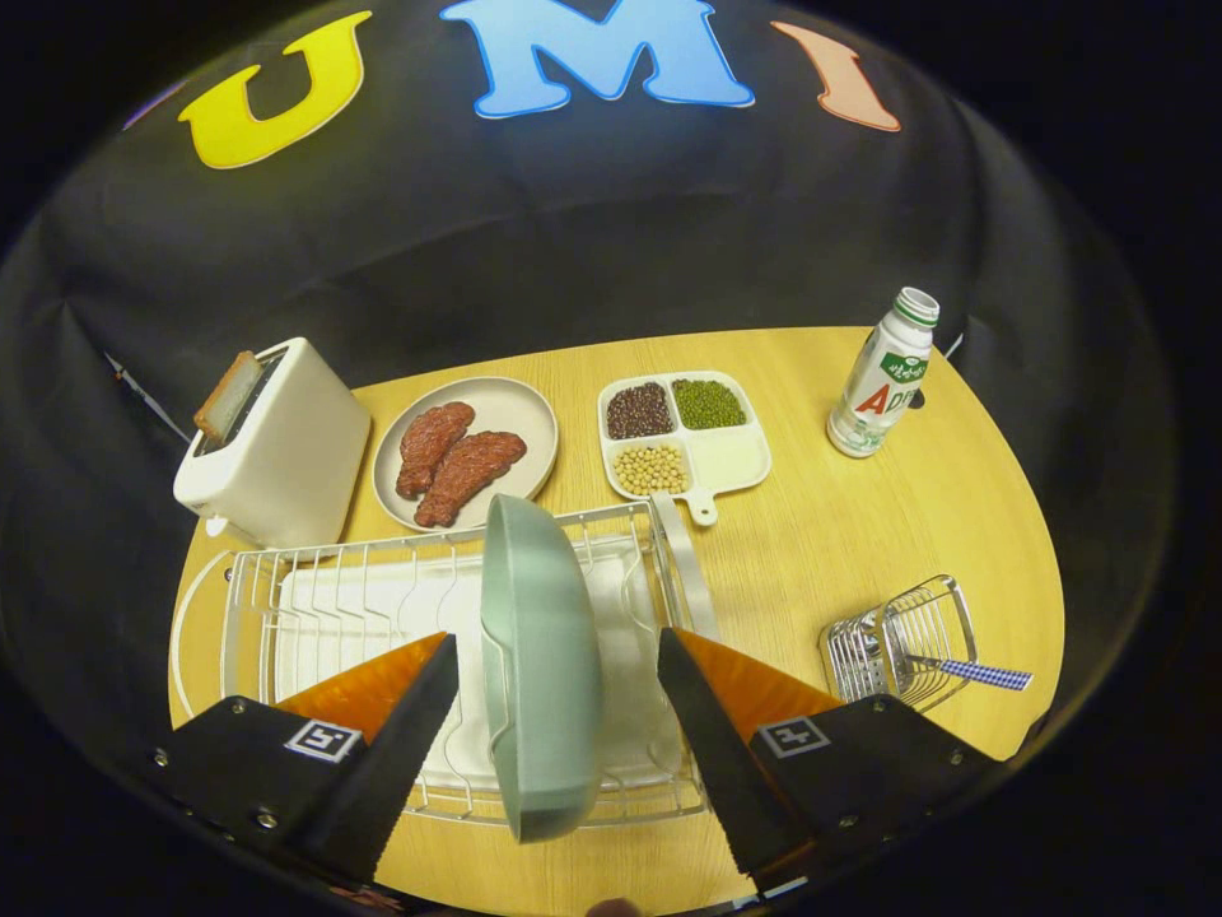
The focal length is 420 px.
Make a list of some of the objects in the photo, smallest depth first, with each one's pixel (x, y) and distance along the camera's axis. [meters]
1. white bottle: [890, 368], 0.246 m
2. bread slice: [219, 412], 0.276 m
3. metal dish rack: [322, 611], 0.297 m
4. white toaster: [285, 474], 0.307 m
5. white divided plate: [717, 461], 0.358 m
6. brown meat piece: [476, 460], 0.391 m
7. brown meat piece: [427, 441], 0.420 m
8. white divided plate: [499, 403], 0.454 m

